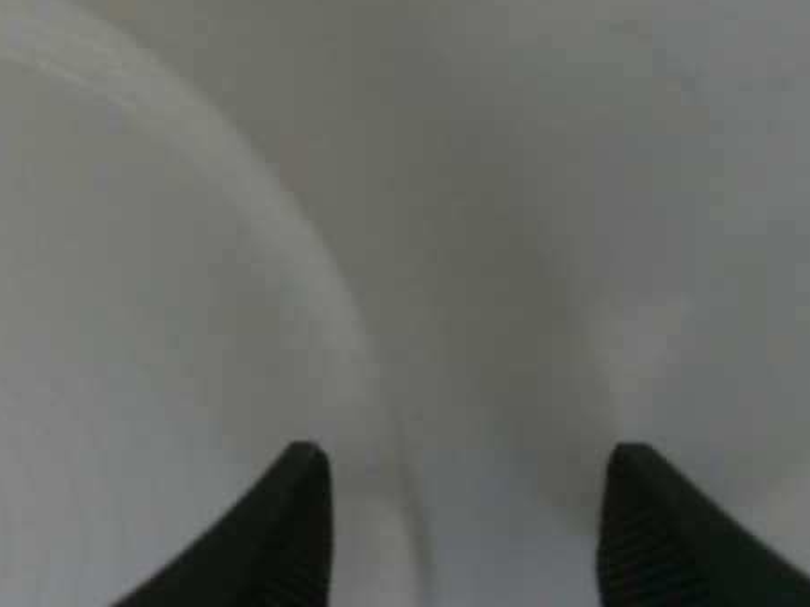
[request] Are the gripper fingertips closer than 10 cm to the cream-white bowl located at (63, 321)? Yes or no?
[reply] yes
